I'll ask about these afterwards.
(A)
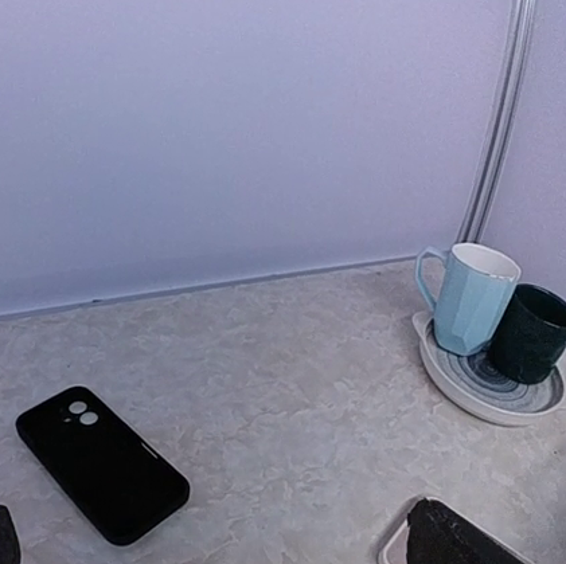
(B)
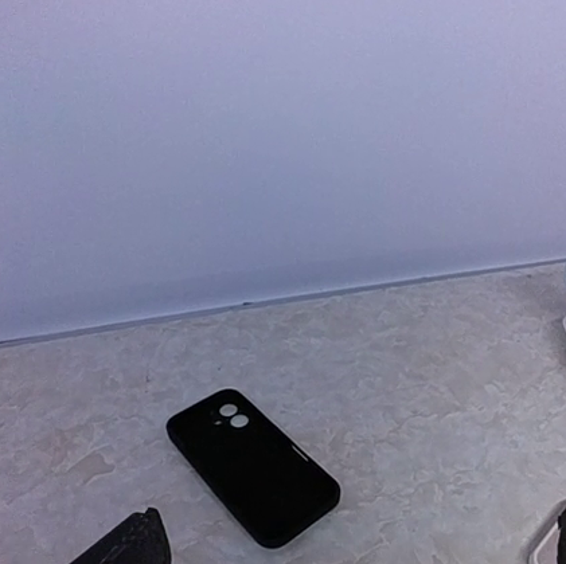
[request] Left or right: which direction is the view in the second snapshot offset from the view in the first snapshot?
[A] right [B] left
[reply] B
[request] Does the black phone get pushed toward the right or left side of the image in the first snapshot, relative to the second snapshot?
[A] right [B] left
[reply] B
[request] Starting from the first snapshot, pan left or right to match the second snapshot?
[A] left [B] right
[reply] A
